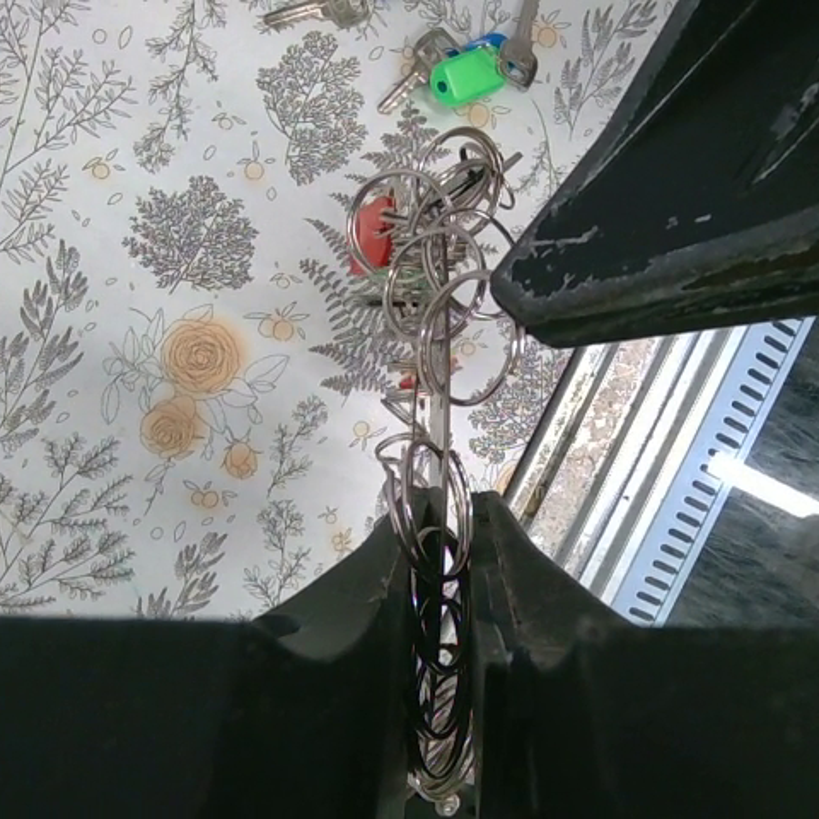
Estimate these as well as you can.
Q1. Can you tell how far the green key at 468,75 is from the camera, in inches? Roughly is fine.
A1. 13 in

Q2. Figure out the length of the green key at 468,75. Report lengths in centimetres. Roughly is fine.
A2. 4 cm

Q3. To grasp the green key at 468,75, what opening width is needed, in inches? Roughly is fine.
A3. 1 in

